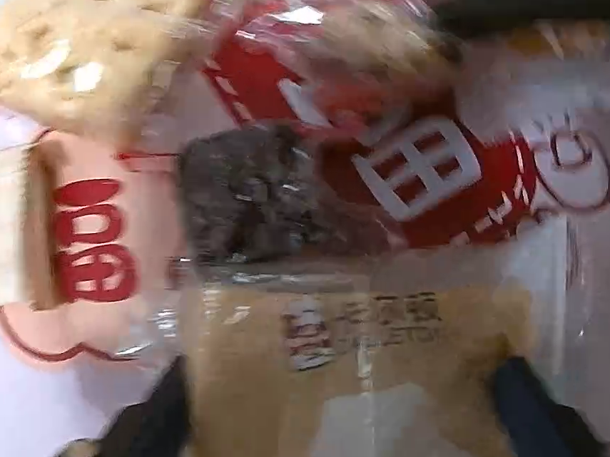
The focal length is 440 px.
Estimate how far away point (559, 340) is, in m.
0.139
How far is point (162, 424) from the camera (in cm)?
8.0
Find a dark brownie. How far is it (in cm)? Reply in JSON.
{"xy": [246, 192], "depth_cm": 11.6}
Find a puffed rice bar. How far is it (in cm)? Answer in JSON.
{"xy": [75, 58], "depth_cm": 11.0}
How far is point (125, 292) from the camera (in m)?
0.122
